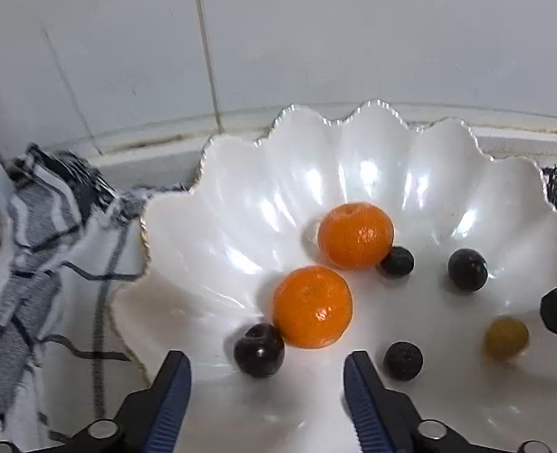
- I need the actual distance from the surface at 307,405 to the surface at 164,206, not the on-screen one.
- I get 13 centimeters.
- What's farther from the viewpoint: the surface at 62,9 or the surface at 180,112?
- The surface at 180,112, by depth.
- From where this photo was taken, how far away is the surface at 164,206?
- 20 centimeters, roughly.
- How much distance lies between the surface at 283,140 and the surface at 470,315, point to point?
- 17 centimeters
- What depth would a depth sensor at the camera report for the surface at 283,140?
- 25 centimeters from the camera.
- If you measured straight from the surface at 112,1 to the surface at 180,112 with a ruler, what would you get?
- Looks like 10 centimeters.
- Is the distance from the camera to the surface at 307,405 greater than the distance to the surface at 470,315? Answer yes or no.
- No.
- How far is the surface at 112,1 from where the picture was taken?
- Close to 19 centimeters.
